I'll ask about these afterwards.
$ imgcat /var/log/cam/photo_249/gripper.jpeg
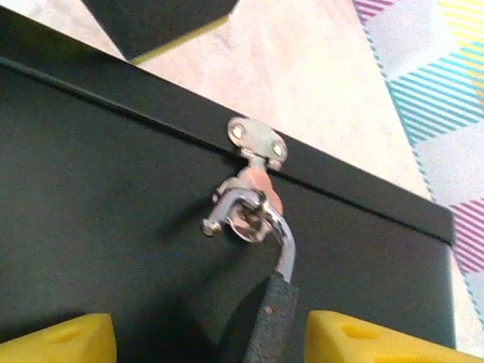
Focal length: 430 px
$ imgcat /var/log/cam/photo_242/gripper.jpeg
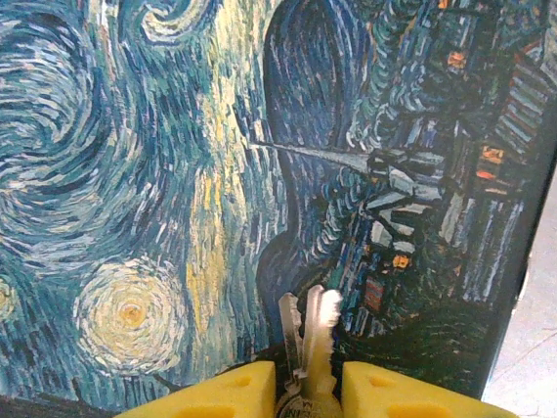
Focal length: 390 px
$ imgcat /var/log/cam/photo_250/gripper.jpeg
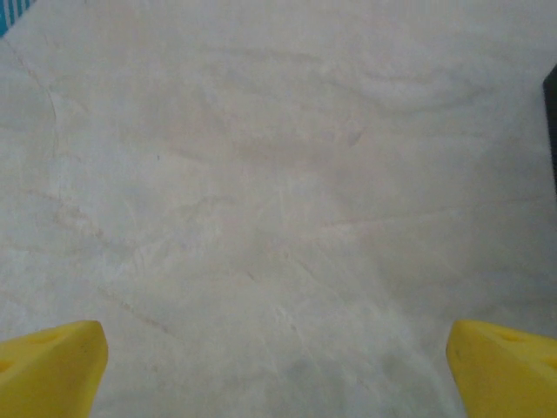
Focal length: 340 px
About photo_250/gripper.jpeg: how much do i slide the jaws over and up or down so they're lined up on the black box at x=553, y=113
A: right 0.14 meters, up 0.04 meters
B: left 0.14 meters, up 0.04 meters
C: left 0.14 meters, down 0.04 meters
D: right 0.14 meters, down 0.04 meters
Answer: A
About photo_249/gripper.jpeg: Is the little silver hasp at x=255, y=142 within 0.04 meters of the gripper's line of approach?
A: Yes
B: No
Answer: A
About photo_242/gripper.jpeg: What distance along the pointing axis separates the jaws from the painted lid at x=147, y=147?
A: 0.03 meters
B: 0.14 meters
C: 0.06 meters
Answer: A
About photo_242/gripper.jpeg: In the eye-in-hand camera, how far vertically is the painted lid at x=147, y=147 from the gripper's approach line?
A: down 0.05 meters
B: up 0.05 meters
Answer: B
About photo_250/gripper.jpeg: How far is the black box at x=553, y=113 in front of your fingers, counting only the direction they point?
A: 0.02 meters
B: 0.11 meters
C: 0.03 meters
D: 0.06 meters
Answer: B
